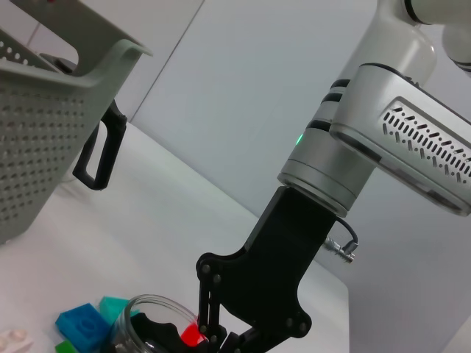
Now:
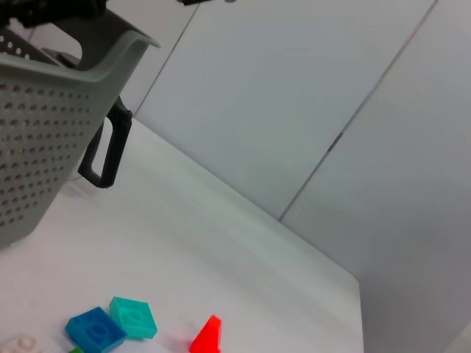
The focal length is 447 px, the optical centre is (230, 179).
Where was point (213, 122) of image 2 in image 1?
[208, 128]
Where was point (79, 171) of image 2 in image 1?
[73, 173]
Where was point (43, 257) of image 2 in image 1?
[36, 254]
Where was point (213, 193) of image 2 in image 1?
[205, 197]
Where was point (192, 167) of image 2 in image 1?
[186, 172]
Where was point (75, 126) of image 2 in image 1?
[70, 128]
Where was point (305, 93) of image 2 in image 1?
[298, 102]
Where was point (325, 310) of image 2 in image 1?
[313, 314]
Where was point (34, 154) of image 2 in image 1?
[30, 155]
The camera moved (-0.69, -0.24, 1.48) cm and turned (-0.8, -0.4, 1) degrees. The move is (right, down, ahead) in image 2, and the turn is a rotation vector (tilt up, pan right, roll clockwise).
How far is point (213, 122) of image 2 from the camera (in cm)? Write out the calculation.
Same point in image 1: (208, 128)
Lens distortion: small
With the camera's turn undone = (208, 128) rotated by (0.8, 0.4, -1) degrees = (210, 122)
Shift in x = 210 - 213 = -3 px, too small to triangulate
Estimated depth ≈ 94.4 cm
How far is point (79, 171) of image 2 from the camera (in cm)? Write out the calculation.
Same point in image 1: (73, 173)
Lens distortion: small
With the camera's turn undone = (73, 173) rotated by (0.8, 0.4, -1) degrees = (76, 169)
Shift in x = 76 - 79 = -3 px, too small to triangulate
Estimated depth ≈ 49.9 cm
